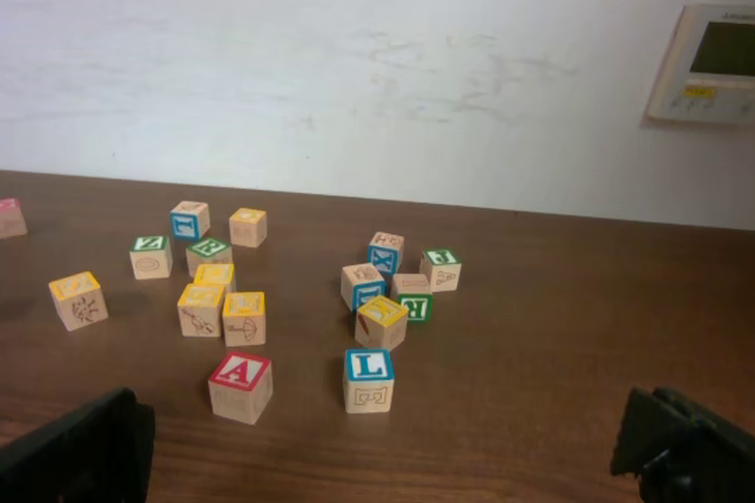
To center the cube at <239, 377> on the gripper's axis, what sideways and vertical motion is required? left 7.9 centimeters and down 12.1 centimeters
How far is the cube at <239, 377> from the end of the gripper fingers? 21.1 centimeters
